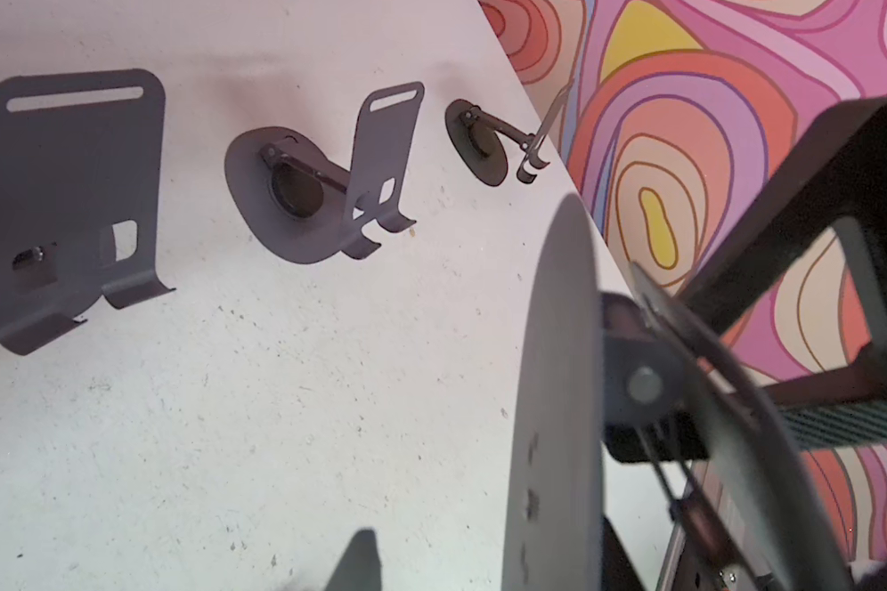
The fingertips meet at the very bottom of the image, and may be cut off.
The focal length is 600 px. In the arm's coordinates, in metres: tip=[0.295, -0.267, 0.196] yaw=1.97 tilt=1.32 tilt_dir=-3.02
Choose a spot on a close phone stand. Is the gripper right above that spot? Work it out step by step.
Close phone stand: pixel (1, 209)
Going straight down, the gripper lands at: (459, 562)
Offset right in the image ~ -0.074 m
Offset up in the image ~ 0.095 m
Image right, in the arm's axes = (cos(yaw), sin(yaw)) = (cos(1.97), sin(1.97)) = (-0.389, 0.921)
Image up, in the arm's axes = (-sin(yaw), cos(yaw)) = (-0.921, -0.389)
Move = offset right * image right + offset up * image up = -0.074 * (-0.389, 0.921) + 0.095 * (-0.921, -0.389) = (-0.059, -0.105) m
Target = tip + move = (0.295, -0.267) + (-0.059, -0.105) = (0.236, -0.372) m
Distance to move = sqrt((-0.059)**2 + (-0.105)**2) = 0.120 m
Lined up (within 0.02 m)? 0.120 >= 0.02, so no
